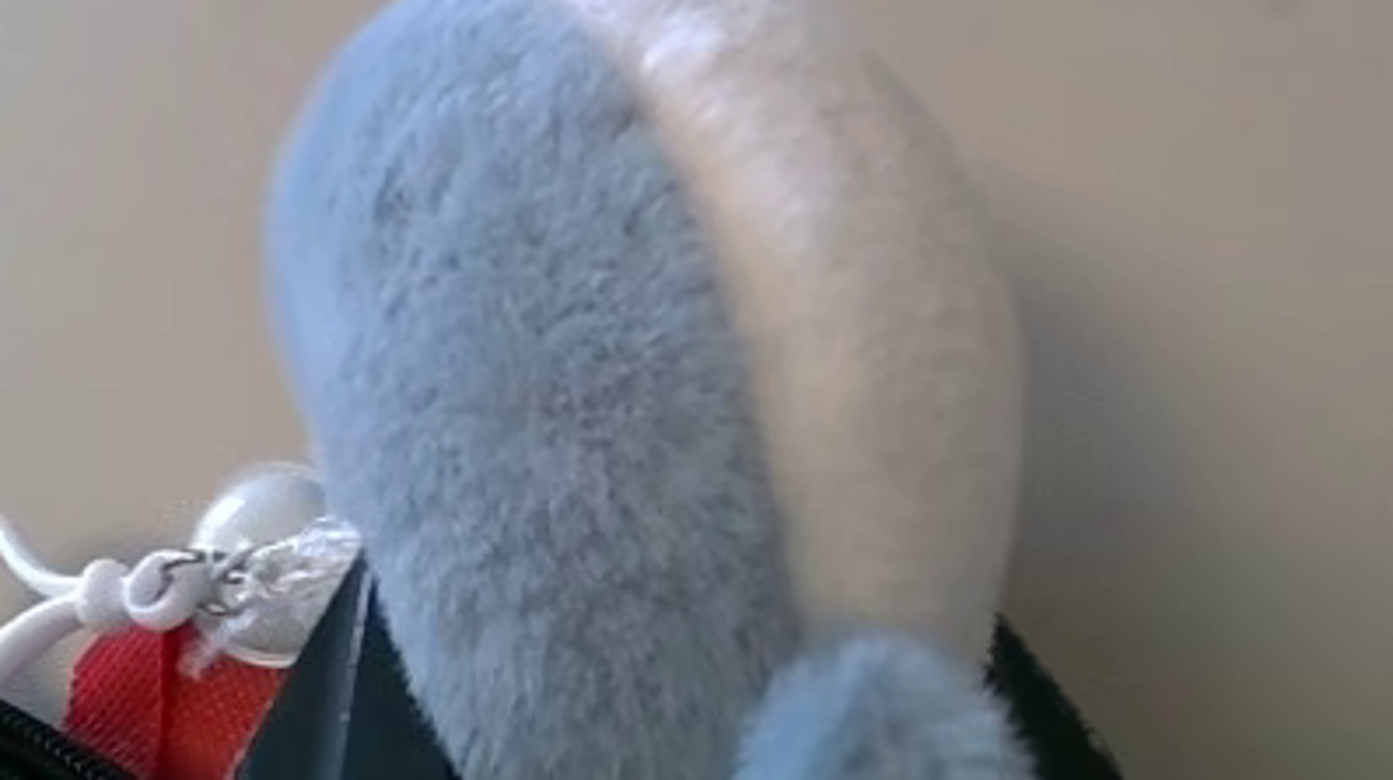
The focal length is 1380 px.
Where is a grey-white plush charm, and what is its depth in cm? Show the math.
Pixel: (645, 323)
Endpoints: (387, 615), (1016, 411)
Apparent span = sqrt((1016 - 387)^2 + (615 - 411)^2) = 661 px
True span ≈ 4.3 cm
Distance from the camera = focal length * true span / apparent span = 1380 * 4.3 / 661 = 9.0 cm
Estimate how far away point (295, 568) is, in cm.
15.3
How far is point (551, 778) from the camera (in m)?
0.09
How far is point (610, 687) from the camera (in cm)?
8.5
